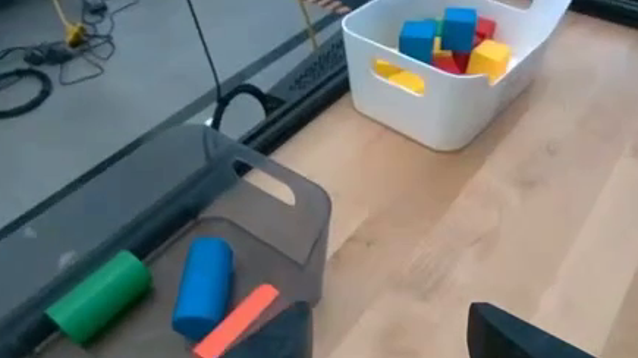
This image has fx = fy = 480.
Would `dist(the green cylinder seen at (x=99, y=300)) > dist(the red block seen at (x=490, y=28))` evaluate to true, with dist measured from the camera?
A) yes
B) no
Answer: B
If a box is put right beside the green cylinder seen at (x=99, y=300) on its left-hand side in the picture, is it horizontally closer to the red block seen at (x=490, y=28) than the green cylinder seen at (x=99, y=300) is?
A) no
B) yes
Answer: A
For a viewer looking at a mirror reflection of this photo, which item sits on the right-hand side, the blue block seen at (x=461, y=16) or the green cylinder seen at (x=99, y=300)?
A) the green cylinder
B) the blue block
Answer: A
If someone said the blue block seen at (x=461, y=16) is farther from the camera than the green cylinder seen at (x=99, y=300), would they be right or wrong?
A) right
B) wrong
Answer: A
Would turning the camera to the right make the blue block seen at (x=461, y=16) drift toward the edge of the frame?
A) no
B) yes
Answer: A
